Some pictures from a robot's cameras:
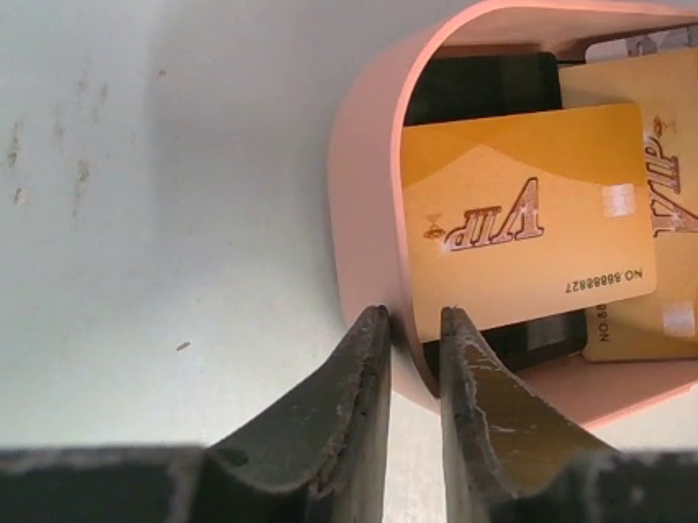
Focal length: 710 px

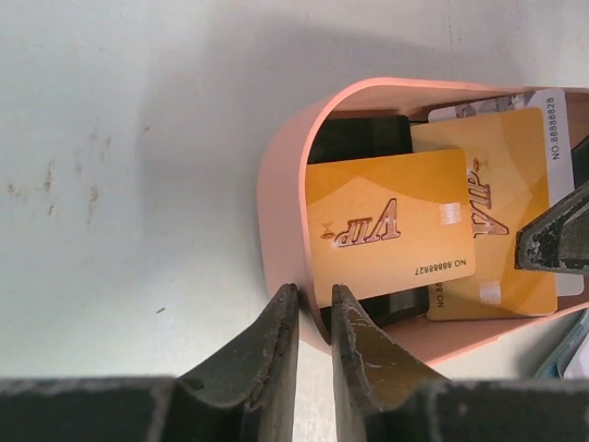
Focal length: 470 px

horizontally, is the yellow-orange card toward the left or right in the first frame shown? Right
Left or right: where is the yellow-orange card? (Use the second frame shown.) Right
